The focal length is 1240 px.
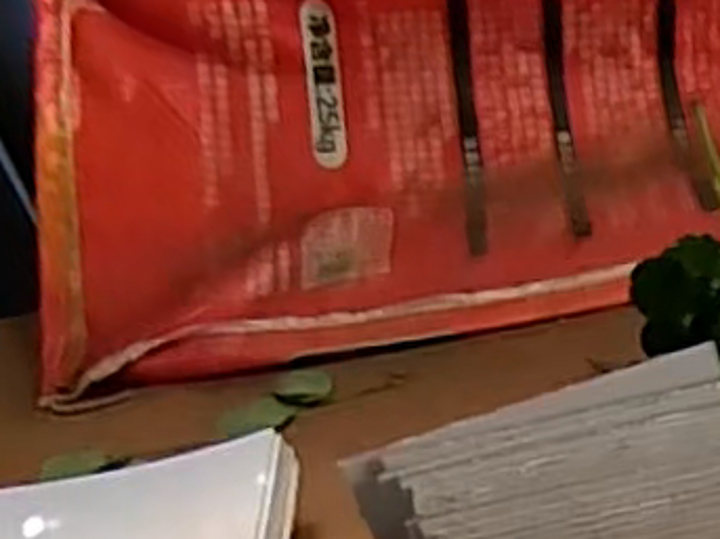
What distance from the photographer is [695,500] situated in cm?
43.6

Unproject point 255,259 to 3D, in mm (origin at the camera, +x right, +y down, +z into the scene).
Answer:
(-68, -6, 913)

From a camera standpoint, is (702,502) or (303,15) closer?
(702,502)

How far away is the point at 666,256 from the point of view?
67.9 cm

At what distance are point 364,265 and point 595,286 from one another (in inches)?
6.38

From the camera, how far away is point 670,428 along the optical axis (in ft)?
1.55

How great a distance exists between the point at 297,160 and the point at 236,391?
0.749ft

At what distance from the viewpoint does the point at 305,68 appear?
1.00 meters

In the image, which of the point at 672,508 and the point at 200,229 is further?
the point at 200,229

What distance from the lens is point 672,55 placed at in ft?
3.28

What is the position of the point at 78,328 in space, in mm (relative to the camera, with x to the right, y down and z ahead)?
(-180, 41, 908)

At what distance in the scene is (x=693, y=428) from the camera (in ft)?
1.54

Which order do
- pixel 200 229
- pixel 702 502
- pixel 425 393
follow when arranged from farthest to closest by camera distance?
pixel 200 229
pixel 425 393
pixel 702 502

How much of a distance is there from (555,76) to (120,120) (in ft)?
1.06

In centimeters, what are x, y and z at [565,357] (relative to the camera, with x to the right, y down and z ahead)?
(12.8, 5.5, 78.0)

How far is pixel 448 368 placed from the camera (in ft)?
2.62

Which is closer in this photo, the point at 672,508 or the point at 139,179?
the point at 672,508

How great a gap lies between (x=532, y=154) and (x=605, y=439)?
1.711 feet

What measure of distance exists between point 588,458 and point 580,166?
51.7 cm

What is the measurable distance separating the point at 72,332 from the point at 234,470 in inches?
8.83

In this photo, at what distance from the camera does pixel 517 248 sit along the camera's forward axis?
0.86 metres

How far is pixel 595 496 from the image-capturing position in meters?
0.46

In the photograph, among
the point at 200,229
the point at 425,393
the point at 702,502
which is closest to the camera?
the point at 702,502
